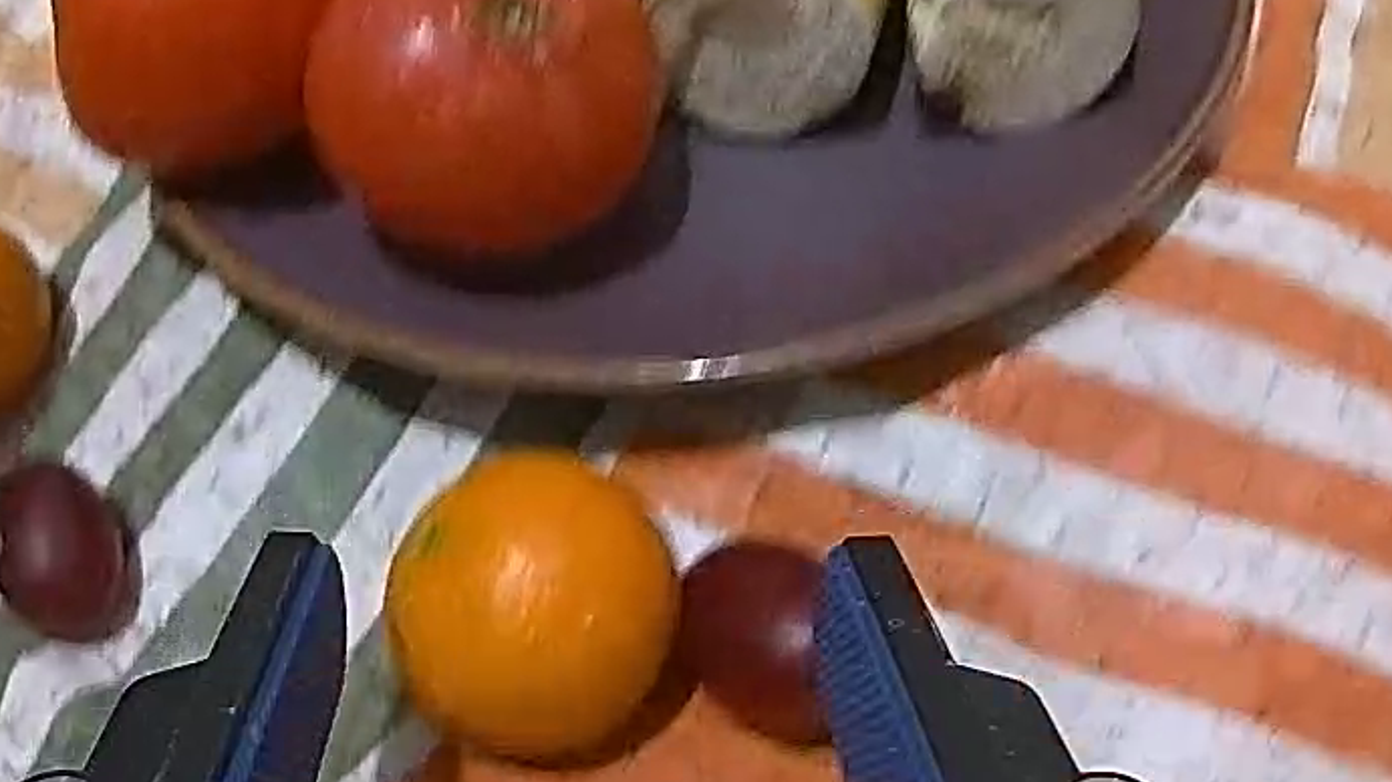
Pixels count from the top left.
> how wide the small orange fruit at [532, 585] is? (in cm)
approximately 3.1 centimetres
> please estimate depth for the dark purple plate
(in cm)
approximately 16.5 centimetres
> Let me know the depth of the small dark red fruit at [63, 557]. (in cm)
approximately 15.3 centimetres
